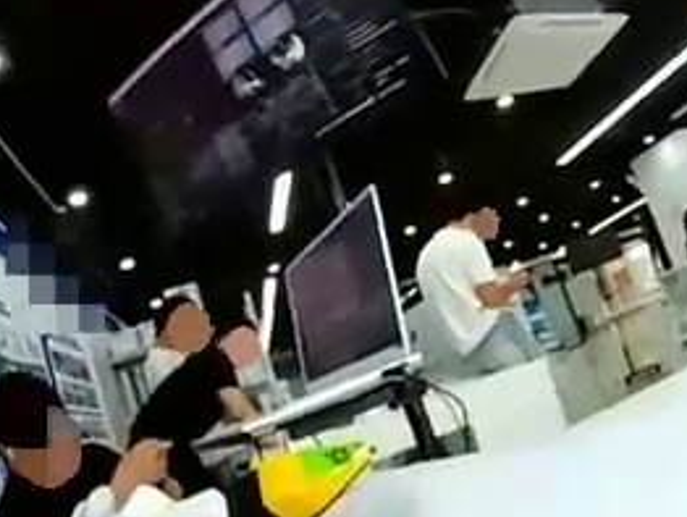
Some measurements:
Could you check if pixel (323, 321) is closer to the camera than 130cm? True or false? true
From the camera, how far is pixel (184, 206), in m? 0.996m
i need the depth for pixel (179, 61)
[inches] 36.8in
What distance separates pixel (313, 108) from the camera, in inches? 33.4in
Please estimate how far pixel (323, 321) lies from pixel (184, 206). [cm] 34.5cm
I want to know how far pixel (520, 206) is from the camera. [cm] 506.2cm
